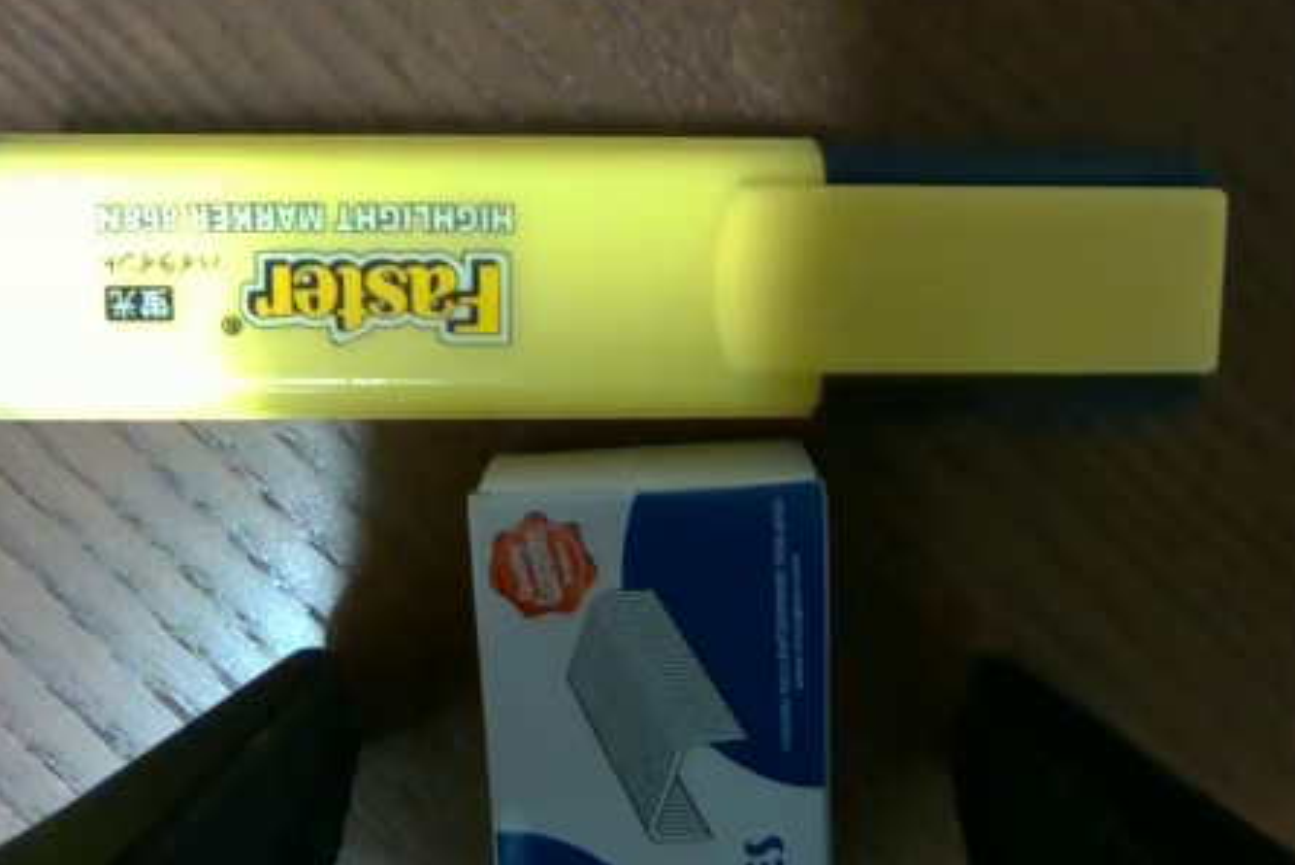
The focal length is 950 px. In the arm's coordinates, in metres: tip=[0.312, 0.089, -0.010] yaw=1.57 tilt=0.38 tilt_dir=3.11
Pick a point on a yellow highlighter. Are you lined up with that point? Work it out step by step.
Yellow highlighter: at (126, 278)
Spot straight below the gripper: (638, 702)
Offset right in the image ≈ -0.044 m
Offset up in the image ≈ 0.042 m
Image right, in the arm's axes = (cos(yaw), sin(yaw)) = (cos(1.57), sin(1.57)) = (0.001, 1.000)
Image up, in the arm's axes = (-sin(yaw), cos(yaw)) = (-1.000, 0.001)
Move = offset right × image right + offset up × image up = -0.044 × (0.001, 1.000) + 0.042 × (-1.000, 0.001) = (-0.042, -0.044) m
Target = tip + move = (0.312, 0.089) + (-0.042, -0.044) = (0.270, 0.045) m
Distance to move = √((-0.042)² + (-0.044)²) = 0.061 m
Lined up (within 0.02 m)? 0.061 ≥ 0.02, so no
